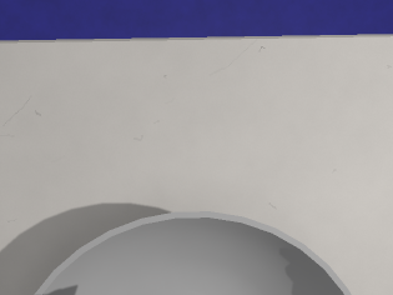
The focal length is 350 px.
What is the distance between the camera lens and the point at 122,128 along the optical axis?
0.680 ft

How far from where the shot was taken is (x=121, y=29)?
32.29 inches

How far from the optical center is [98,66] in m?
0.206

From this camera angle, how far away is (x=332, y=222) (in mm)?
228

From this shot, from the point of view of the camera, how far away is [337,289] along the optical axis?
180 mm

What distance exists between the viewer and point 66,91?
20.2 centimetres
